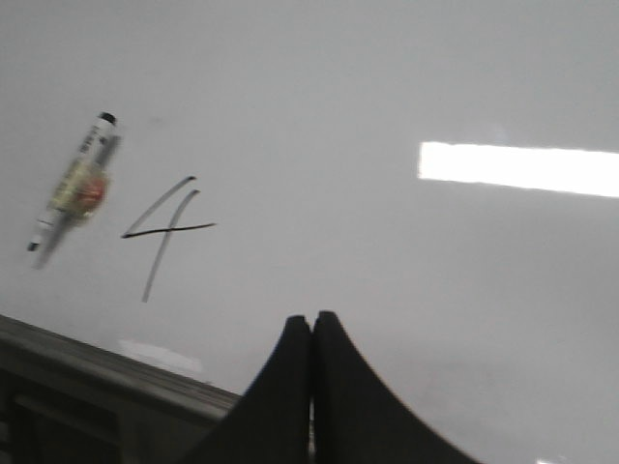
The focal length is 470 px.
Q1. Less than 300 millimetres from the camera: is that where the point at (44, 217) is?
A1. no

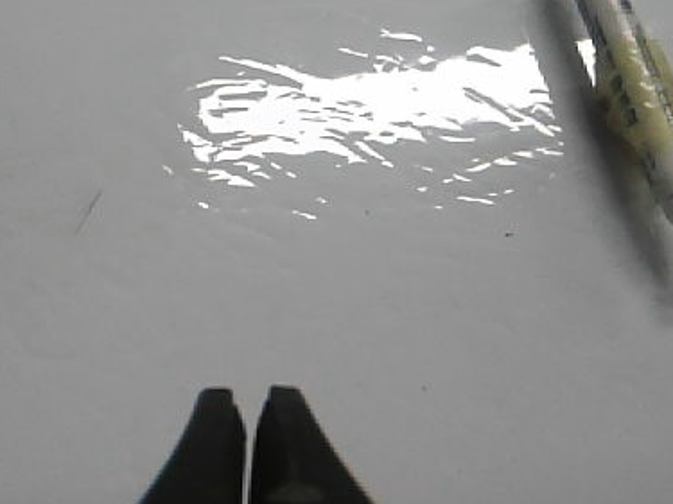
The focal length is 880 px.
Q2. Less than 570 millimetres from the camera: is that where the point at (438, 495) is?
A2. yes

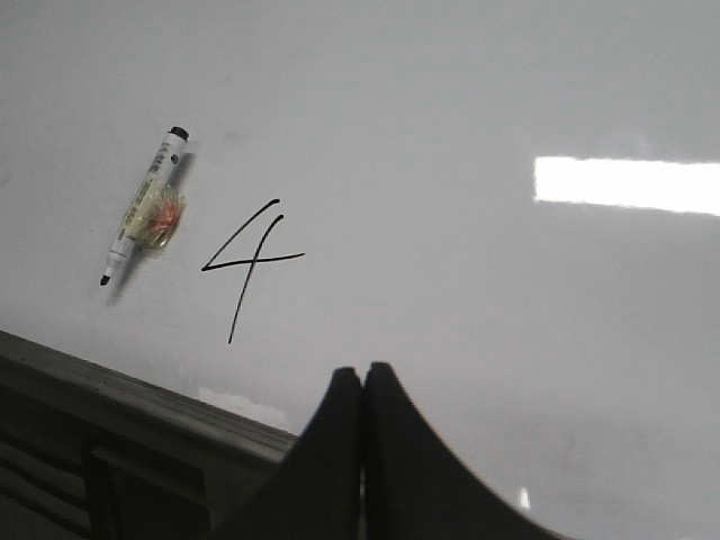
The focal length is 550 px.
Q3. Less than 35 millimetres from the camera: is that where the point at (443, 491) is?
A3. no

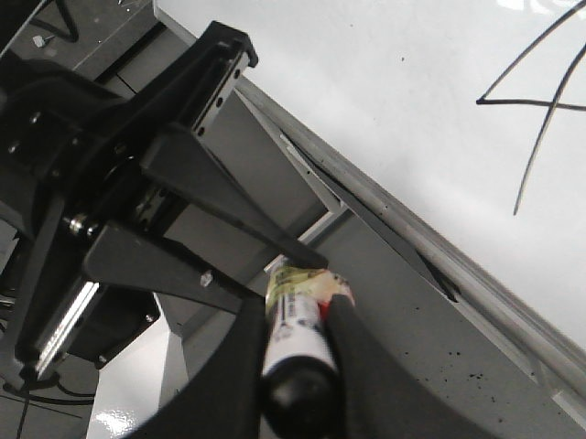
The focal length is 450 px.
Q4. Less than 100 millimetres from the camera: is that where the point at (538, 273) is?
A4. no

